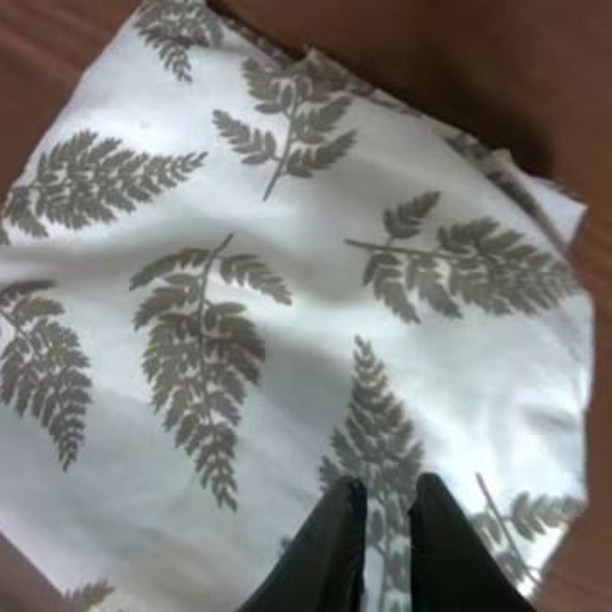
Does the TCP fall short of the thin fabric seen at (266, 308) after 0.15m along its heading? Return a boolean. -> false
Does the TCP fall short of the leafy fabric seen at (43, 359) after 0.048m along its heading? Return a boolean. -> true
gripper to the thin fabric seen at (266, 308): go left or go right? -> left
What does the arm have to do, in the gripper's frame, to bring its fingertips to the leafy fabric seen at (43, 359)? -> left by 11.8cm, down by 3.0cm and forward by 9.6cm
